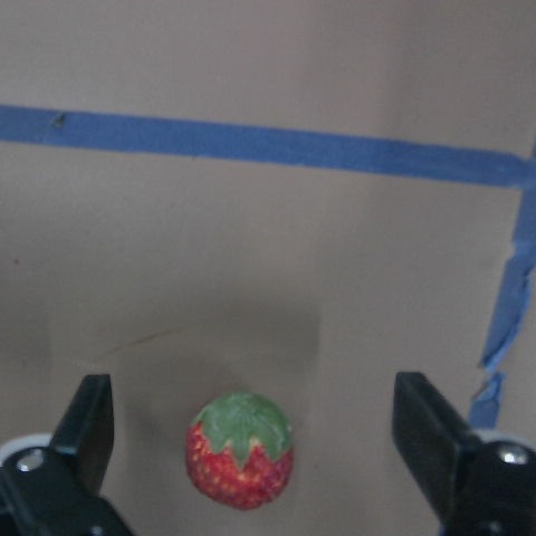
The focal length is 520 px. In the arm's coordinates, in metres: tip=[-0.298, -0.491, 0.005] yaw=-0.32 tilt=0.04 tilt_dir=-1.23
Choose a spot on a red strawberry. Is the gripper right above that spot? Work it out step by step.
Red strawberry: at (239, 443)
Spot straight below the gripper: (252, 393)
Offset right in the picture ≈ -0.005 m
Offset up in the picture ≈ -0.007 m
Picture right, in the arm's axes = (cos(yaw), sin(yaw)) = (cos(-0.32), sin(-0.32)) = (0.949, -0.315)
Picture up, in the arm's axes = (-sin(yaw), cos(yaw)) = (0.315, 0.949)
Move = offset right * picture right + offset up * picture up = -0.005 * (0.949, -0.315) + (-0.007) * (0.315, 0.949) = (-0.007, -0.005) m
Target = tip + move = (-0.298, -0.491) + (-0.007, -0.005) = (-0.305, -0.496) m
Length of the move = sqrt((-0.007)^2 + (-0.005)^2) = 0.009 m
Lined up (within 0.02 m)? 0.009 < 0.02, so yes
